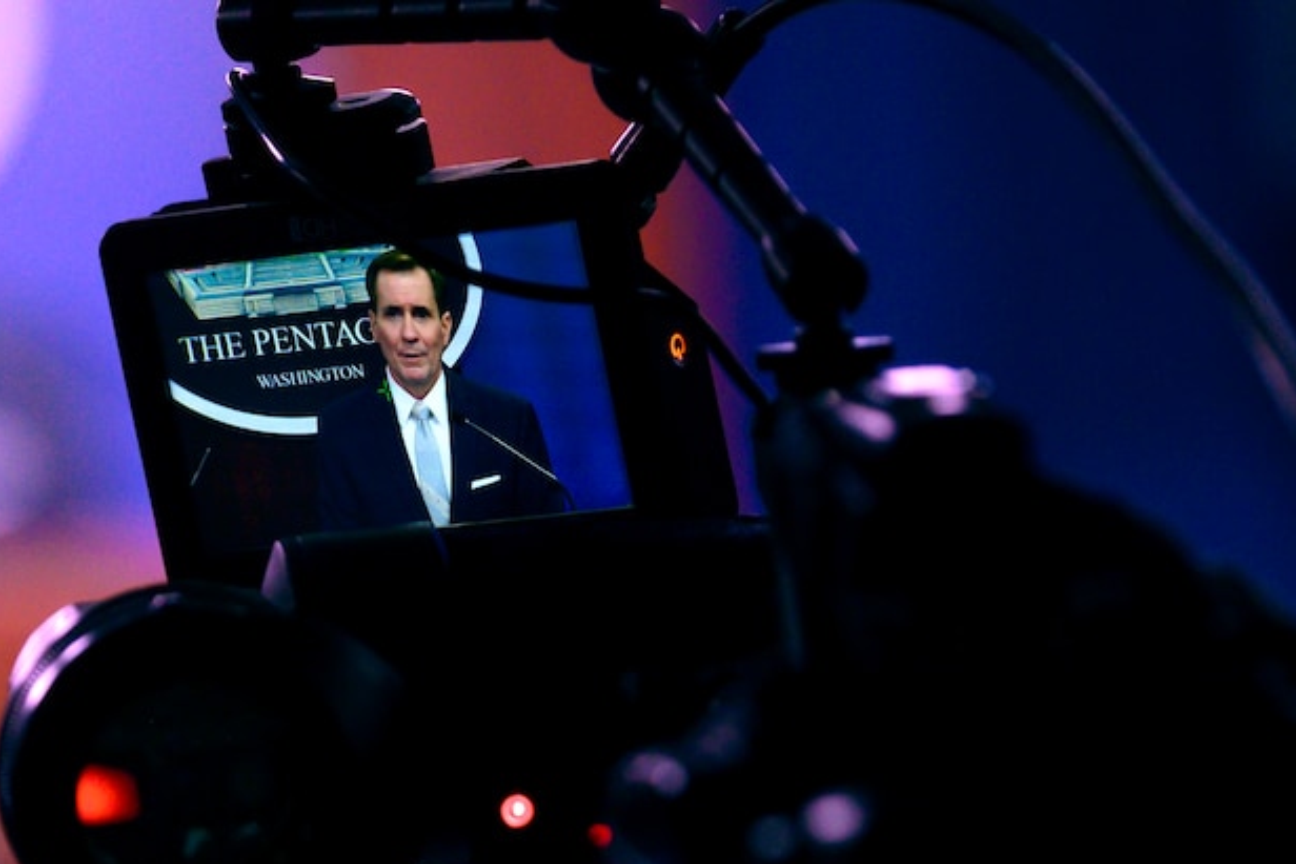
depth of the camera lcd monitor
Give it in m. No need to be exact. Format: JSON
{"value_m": 0.66}

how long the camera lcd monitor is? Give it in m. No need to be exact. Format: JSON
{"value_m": 0.11}

